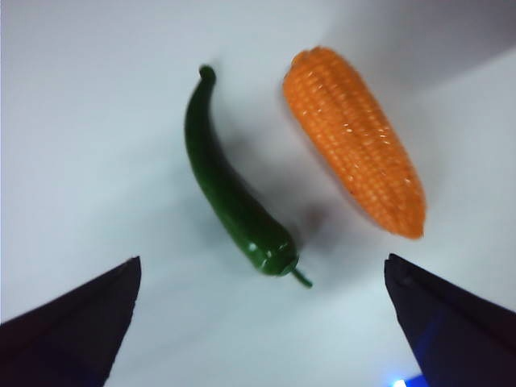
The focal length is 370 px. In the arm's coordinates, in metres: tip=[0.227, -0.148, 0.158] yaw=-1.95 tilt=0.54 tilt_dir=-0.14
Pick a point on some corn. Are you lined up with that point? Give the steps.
Corn: at (355, 144)
Spot straight below the gripper: (286, 262)
Error right in the image ~ 0.043 m
Error up in the image ~ 0.069 m
Image right, in the arm's axes = (cos(yaw), sin(yaw)) = (cos(-1.95), sin(-1.95)) = (-0.370, -0.929)
Image up, in the arm's axes = (-sin(yaw), cos(yaw)) = (0.929, -0.370)
Move = error right * image right + error up * image up = 0.043 * (-0.370, -0.929) + 0.069 * (0.929, -0.370) = (0.048, -0.065) m
New position = tip + move = (0.227, -0.148) + (0.048, -0.065) = (0.275, -0.213) m
Distance to move = sqrt(0.048**2 + (-0.065)**2) = 0.081 m
Lined up (within 0.02 m)? 0.081 >= 0.02, so no
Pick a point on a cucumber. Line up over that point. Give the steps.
Cucumber: at (234, 193)
Spot straight below the gripper: (286, 262)
Error right in the image ~ -0.034 m
Error up in the image ~ 0.044 m
Image right, in the arm's axes = (cos(yaw), sin(yaw)) = (cos(-1.95), sin(-1.95)) = (-0.370, -0.929)
Image up, in the arm's axes = (-sin(yaw), cos(yaw)) = (0.929, -0.370)
Move = error right * image right + error up * image up = -0.034 * (-0.370, -0.929) + 0.044 * (0.929, -0.370) = (0.053, 0.015) m
New position = tip + move = (0.227, -0.148) + (0.053, 0.015) = (0.280, -0.133) m
Distance to move = sqrt(0.053**2 + 0.015**2) = 0.055 m
Lined up before the move (within 0.02 m)? 0.055 >= 0.02, so no
